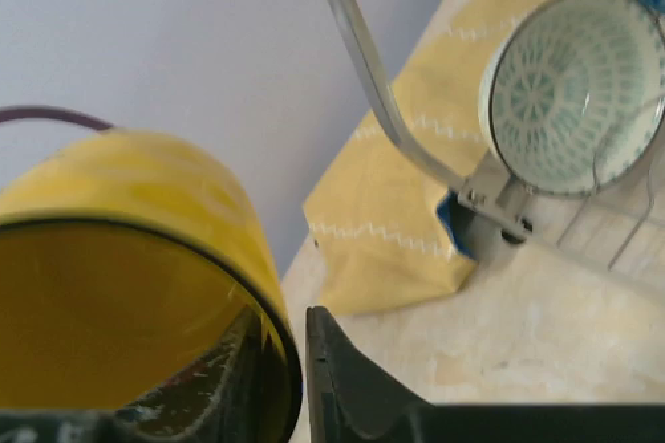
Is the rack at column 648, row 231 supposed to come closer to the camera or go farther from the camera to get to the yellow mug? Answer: closer
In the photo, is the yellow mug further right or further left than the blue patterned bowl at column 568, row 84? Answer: left
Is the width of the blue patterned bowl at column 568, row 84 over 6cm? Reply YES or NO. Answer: YES
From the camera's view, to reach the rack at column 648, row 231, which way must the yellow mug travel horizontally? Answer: right
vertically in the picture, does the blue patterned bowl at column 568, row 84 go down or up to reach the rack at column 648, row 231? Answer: down
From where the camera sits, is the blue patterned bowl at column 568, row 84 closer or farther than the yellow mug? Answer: farther
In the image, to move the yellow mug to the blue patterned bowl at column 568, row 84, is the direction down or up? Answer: up
